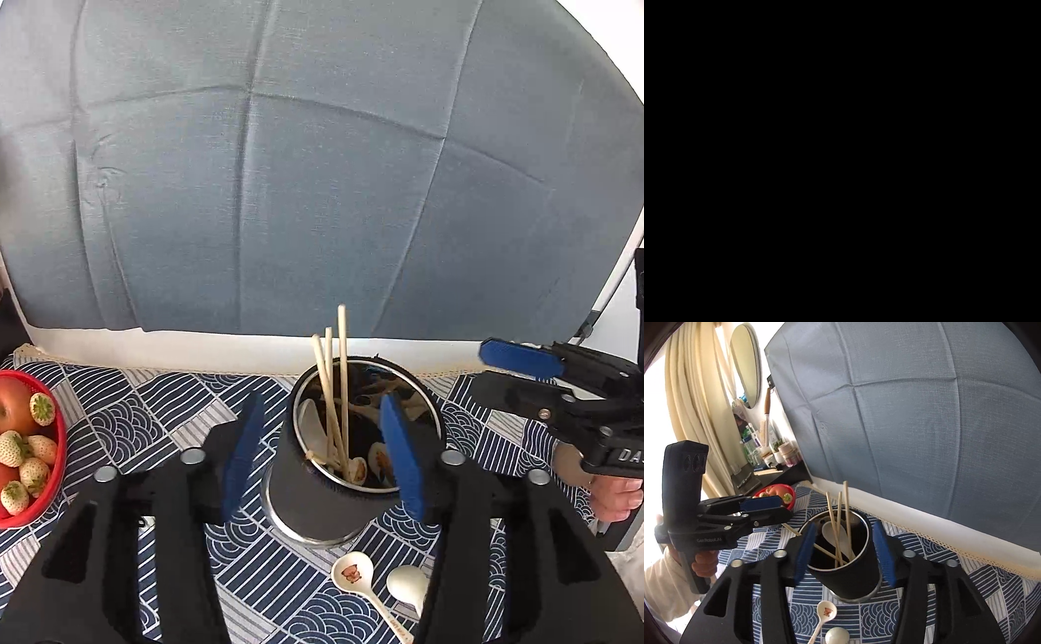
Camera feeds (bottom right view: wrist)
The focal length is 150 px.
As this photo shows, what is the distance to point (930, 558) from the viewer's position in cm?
25.5

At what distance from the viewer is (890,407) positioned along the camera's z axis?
0.821ft

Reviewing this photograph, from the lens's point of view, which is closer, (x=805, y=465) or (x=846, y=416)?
(x=846, y=416)

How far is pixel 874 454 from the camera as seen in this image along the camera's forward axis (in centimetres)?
35.6

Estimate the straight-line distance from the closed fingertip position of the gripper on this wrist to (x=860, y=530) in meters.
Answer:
0.09

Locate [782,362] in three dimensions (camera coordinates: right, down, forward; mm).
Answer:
(-200, -416, 354)

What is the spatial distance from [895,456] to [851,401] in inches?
6.18

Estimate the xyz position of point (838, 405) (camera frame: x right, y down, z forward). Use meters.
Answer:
(-0.008, -0.196, 0.333)

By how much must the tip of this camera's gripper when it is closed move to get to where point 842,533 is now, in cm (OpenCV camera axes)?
(0.0, 3.6, 9.7)

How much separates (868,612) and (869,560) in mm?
146

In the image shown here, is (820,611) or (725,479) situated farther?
(725,479)

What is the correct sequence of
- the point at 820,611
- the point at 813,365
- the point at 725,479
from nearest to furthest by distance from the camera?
1. the point at 820,611
2. the point at 813,365
3. the point at 725,479

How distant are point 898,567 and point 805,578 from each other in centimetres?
30.4

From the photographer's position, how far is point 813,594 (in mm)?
263

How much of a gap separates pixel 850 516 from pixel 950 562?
0.16 meters

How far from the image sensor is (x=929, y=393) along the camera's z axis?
0.18m

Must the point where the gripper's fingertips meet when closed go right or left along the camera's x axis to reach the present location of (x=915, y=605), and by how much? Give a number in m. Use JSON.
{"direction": "right", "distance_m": 0.029}

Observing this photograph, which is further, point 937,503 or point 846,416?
point 846,416

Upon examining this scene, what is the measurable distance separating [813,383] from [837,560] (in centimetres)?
41.5

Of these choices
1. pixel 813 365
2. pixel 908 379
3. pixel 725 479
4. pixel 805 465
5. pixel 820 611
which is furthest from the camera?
pixel 725 479

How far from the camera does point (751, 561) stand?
0.36m

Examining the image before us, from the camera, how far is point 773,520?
146 mm

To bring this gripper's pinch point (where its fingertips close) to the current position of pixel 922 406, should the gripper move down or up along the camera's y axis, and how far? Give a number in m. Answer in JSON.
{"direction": "up", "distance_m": 0.172}

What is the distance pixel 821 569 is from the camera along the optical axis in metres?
0.15

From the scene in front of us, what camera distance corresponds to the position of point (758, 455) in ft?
2.65

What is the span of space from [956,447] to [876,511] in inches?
10.83

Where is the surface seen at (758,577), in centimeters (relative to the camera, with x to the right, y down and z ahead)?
(-4.6, 5.0, 6.4)
